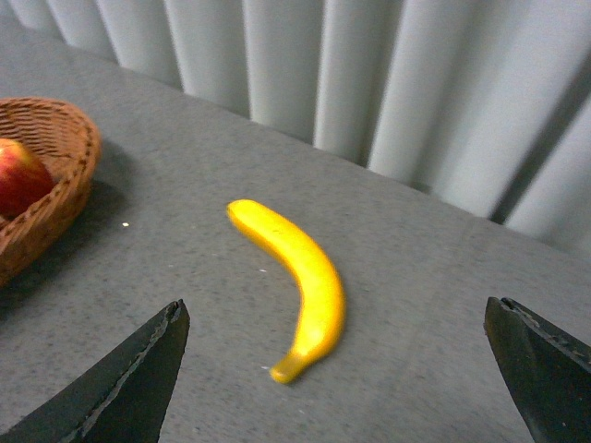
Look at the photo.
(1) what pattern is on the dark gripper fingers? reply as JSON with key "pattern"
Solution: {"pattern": "thin parallel lines"}
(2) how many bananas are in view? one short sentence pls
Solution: There is one banana in view.
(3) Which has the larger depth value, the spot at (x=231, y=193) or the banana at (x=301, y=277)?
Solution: spot at (x=231, y=193)
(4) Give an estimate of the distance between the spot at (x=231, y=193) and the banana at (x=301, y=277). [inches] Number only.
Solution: 6.4
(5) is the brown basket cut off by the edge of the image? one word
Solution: Yes
